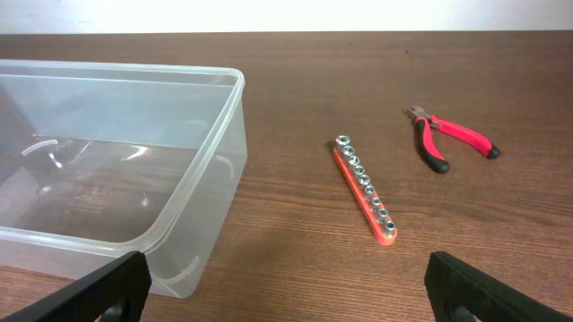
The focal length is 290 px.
Q: From the wrist camera view, how far is the orange socket rail from the fingertips?
A. 0.325 m
B. 0.169 m
A: B
Q: How far does the arm still need to advance before the fingertips are even with the container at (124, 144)?
A. 0.578 m
B. 0.264 m
C. 0.055 m
D. 0.121 m
A: B
Q: To center the gripper on the container, go left or right?
A. right
B. left
A: B
